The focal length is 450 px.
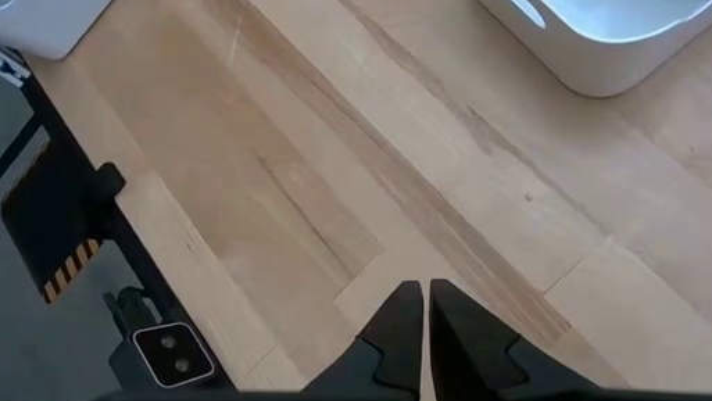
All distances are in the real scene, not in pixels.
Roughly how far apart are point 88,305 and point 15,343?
0.39 metres

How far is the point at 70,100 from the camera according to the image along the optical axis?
15.94 inches

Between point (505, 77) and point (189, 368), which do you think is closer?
point (505, 77)

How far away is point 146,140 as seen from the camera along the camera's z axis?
36.1 cm

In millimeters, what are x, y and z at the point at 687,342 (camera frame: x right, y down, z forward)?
(158, 67, 202)

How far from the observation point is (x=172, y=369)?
0.889 ft

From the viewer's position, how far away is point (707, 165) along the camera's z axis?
210 mm

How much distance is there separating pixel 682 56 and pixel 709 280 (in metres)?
0.11

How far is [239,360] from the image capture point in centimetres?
29.8

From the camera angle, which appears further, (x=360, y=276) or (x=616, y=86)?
(x=360, y=276)

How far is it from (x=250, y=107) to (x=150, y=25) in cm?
13.0

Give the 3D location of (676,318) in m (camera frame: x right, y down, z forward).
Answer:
(0.155, 0.057, 0.205)

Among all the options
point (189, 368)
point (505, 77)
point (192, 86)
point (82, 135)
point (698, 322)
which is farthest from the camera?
point (82, 135)

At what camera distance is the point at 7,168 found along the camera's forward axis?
1.78 m

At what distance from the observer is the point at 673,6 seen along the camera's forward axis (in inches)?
8.79

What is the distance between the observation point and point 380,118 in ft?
0.93

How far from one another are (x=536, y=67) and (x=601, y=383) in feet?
0.56

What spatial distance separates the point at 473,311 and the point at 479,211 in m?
0.17

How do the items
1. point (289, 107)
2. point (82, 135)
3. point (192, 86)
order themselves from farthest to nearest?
point (82, 135) > point (192, 86) > point (289, 107)

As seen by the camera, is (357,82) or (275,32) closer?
(357,82)

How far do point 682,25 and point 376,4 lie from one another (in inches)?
7.08

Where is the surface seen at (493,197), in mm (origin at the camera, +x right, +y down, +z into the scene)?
(77, -1, 248)

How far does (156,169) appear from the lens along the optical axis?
35.2 cm
